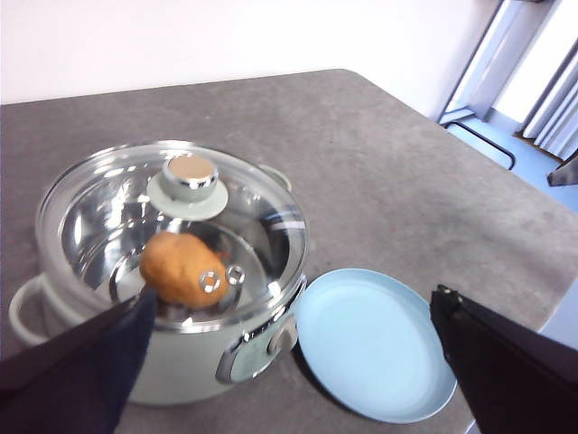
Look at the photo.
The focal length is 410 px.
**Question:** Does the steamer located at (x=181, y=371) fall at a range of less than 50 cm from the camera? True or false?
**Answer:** True.

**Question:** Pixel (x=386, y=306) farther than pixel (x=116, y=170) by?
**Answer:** Around 12.7 cm deeper.

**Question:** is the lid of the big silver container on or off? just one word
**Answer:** on

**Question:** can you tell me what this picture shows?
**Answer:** a silver pot with a clear lid and an orange-brown lumpy item visible on it sits on a dark grey table beside a light blue plate, with dark gripper fingers at the bottom edges.

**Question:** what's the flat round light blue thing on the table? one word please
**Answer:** plate

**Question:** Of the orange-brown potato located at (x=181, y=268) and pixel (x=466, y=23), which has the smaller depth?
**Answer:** The nearer one is the orange-brown potato located at (x=181, y=268).

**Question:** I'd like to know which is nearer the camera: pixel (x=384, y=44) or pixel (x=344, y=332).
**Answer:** Pixel (x=344, y=332) is nearer.

